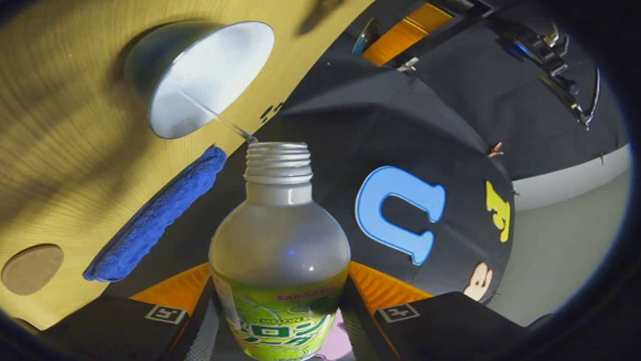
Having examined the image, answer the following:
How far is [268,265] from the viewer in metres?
0.078

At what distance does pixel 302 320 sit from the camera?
9.0cm

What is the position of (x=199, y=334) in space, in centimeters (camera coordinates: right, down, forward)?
(-4.1, 6.7, 6.1)

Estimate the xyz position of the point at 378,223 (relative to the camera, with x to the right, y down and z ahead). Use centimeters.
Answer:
(15.5, 12.6, 59.3)

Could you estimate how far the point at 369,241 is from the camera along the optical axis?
591 mm

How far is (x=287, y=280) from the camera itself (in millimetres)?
78

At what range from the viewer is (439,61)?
0.571m

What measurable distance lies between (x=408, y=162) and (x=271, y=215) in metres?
0.603

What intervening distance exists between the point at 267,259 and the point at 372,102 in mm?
623

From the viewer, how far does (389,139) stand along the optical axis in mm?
615

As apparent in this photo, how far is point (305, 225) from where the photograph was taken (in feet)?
0.290

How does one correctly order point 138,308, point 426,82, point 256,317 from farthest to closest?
point 426,82
point 256,317
point 138,308

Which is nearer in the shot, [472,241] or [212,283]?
[212,283]

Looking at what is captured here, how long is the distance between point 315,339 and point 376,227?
50.7cm

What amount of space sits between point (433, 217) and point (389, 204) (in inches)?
6.30

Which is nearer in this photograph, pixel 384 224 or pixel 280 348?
pixel 280 348

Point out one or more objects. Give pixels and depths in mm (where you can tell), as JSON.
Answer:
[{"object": "bottle", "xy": [279, 249], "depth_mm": 81}, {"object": "coaster", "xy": [31, 269]}, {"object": "teacup", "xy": [208, 80]}]

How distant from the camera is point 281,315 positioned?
8.4 cm
